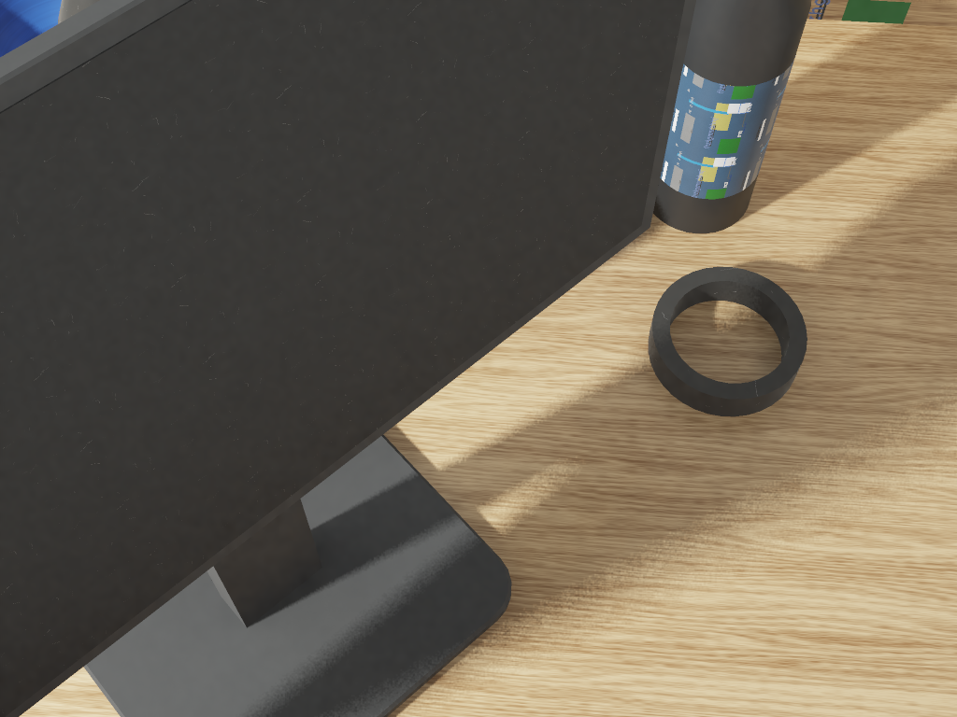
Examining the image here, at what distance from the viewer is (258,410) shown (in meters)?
0.526

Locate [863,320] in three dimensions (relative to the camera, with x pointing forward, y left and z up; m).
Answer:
(0.829, -0.255, 0.025)

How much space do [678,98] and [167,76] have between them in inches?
18.46

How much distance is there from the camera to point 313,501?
0.755 metres

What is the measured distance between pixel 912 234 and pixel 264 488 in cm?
50.9

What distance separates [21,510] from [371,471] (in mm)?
327

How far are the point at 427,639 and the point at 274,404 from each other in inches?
9.30

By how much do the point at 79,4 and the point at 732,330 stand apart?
0.446 meters

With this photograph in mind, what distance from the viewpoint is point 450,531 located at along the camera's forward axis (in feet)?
2.446

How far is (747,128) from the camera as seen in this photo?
2.520ft

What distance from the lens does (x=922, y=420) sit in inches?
31.20

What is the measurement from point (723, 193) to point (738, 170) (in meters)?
0.023

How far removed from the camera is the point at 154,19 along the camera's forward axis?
1.104 feet

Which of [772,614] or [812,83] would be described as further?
[812,83]

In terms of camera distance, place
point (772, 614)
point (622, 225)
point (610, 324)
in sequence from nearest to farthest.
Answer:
1. point (622, 225)
2. point (772, 614)
3. point (610, 324)

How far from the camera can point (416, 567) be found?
0.735m

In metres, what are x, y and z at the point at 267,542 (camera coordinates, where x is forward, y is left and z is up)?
(0.654, 0.110, -0.097)

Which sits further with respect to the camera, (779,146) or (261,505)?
(779,146)

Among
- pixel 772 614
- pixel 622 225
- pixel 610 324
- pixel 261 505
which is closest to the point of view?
pixel 261 505

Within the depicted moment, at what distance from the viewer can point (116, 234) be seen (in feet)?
1.265

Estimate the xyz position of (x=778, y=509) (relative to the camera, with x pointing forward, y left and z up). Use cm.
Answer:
(76.3, -18.3, -9.2)

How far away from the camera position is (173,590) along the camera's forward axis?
0.590 meters

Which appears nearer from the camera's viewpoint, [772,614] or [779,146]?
[772,614]
